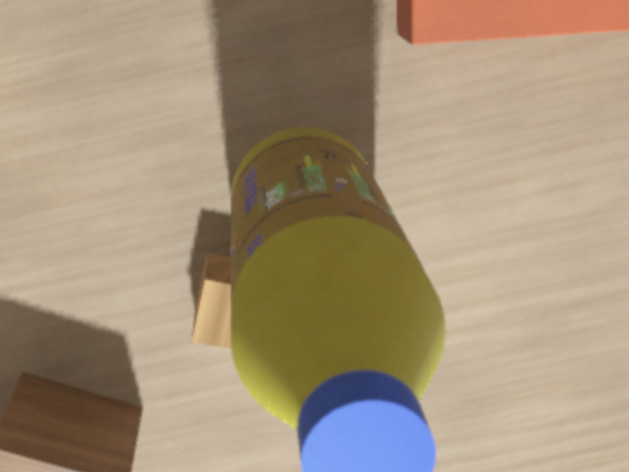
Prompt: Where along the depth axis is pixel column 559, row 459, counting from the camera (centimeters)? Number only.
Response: 41.8

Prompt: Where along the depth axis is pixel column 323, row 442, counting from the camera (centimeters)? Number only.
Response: 18.3

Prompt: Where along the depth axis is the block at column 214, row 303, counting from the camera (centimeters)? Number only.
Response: 33.9

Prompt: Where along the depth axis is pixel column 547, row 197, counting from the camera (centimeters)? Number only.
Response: 36.7

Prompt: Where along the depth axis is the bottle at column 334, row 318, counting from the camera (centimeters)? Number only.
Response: 20.8

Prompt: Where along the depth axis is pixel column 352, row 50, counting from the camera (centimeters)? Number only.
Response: 33.6

